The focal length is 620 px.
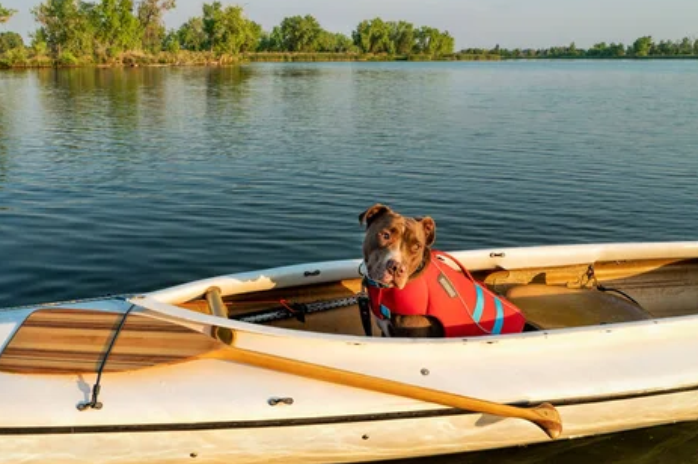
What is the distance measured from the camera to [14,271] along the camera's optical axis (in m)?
7.49

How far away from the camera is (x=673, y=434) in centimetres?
506

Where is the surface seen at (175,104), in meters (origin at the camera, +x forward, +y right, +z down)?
(28.65, -8.15, -5.98)

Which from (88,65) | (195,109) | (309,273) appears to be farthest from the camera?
(88,65)

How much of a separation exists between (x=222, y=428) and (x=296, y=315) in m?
1.61

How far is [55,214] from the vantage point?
9.99 m

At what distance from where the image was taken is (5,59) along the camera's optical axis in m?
61.9

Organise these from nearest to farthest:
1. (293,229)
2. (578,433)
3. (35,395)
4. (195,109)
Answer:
1. (35,395)
2. (578,433)
3. (293,229)
4. (195,109)

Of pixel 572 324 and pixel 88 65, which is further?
pixel 88 65

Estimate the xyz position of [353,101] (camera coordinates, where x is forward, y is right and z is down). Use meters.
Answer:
(31.06, 0.22, -6.55)

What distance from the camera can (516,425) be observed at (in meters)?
4.26

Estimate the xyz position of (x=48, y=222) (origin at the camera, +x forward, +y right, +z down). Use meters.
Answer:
(9.56, -4.72, -0.15)

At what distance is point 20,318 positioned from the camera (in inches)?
162

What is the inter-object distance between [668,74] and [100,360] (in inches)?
2915

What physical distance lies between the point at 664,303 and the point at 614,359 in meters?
2.41

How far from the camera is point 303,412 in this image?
12.6ft

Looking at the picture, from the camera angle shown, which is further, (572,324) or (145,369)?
(572,324)

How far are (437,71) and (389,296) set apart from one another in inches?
2878

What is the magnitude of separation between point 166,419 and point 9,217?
300 inches

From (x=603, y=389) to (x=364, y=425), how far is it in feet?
5.39

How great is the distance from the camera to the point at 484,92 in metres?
38.7

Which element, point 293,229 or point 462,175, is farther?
point 462,175

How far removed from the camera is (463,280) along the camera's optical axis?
14.2 feet
